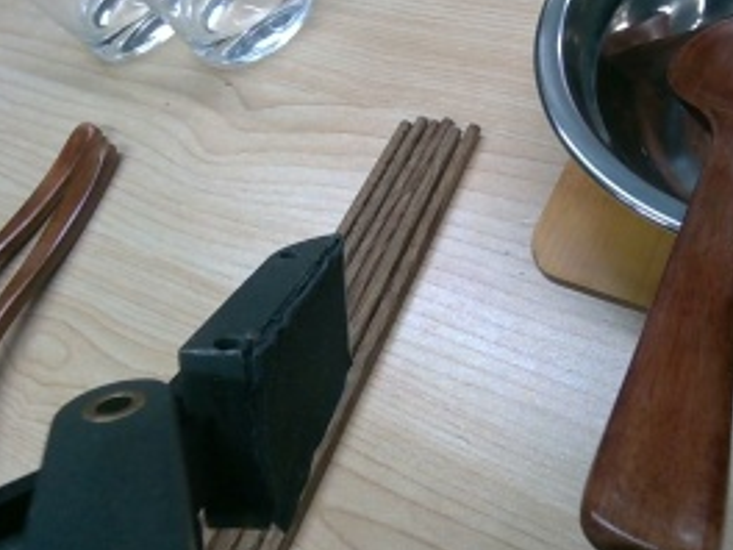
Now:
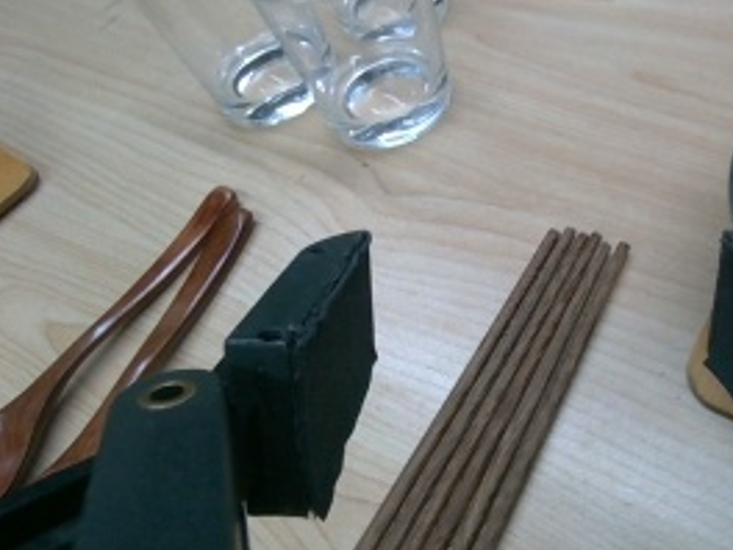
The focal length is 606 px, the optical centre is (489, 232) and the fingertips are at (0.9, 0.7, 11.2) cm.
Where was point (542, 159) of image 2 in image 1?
[401, 52]
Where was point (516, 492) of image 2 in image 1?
[358, 384]
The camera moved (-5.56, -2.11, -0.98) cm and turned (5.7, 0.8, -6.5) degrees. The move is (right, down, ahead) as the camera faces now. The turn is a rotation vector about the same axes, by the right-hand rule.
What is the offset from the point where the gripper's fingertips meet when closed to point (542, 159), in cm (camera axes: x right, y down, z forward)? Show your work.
In image 1: (401, 52)
Lens distortion: small
Without the rotation = (401, 52) rotated by (-5.7, -0.8, 6.5) degrees = (412, 107)
Disparity in x = 412 − 542 = -130 px
Pixels from centre = 412 − 489 = -77 px
Depth = (focal length × move right − pixels from centre × move ahead) ÷ disparity = (606 × (-5.56) − (-77) × (-0.98)) ÷ (-130) = (-3369.36 − 75.46) ÷ (-130) = -3444.82 ÷ (-130) = 26.5 cm
Right of the camera = (x − centre x) × depth ÷ focal length = (542 − 489) × 26.5 ÷ 606 = 2.3 cm
Down from the camera = (y − centre y) × depth ÷ focal length = (159 − 232) × 26.5 ÷ 606 = -3.2 cm
From the fingertips = (right, down, depth) − fingertips = (2.3, -3.2, 26.5) − (0.9, 0.7, 11.2) = (1.4, -3.9, 15.3) cm
If I closed now, would that point be between the fingertips? no
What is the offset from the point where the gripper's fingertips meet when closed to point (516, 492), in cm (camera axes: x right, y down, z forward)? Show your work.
In image 1: (358, 384)
Lens distortion: small
Without the rotation = (358, 384) rotated by (-5.7, -0.8, 6.5) degrees = (325, 433)
Disparity in x = 325 − 516 = -191 px
Pixels from centre = 325 − 489 = -164 px
Depth = (focal length × move right − pixels from centre × move ahead) ÷ disparity = (606 × (-5.56) − (-164) × (-0.98)) ÷ (-191) = (-3369.36 − 160.72) ÷ (-191) = -3530.08 ÷ (-191) = 18.5 cm
Right of the camera = (x − centre x) × depth ÷ focal length = (516 − 489) × 18.5 ÷ 606 = 0.8 cm
Down from the camera = (y − centre y) × depth ÷ focal length = (492 − 232) × 18.5 ÷ 606 = 7.9 cm
From the fingertips = (right, down, depth) − fingertips = (0.8, 7.9, 18.5) − (0.9, 0.7, 11.2) = (-0.1, 7.2, 7.3) cm
If I closed now, would that point be between the fingertips? no
